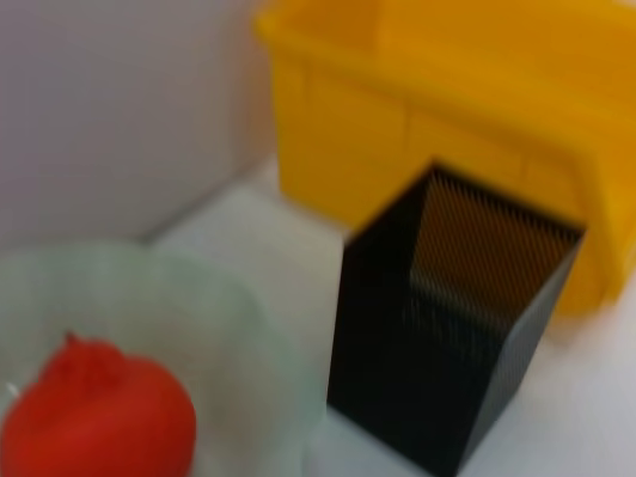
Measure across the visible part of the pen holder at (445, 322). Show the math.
Actual size ≈ 12.9 cm
Edges: (378, 438), (487, 189)
Apparent size = sqrt((487 - 378)^2 + (438 - 189)^2) = 272 px
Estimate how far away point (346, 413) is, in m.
0.367
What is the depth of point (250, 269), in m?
0.462
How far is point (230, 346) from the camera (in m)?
0.370
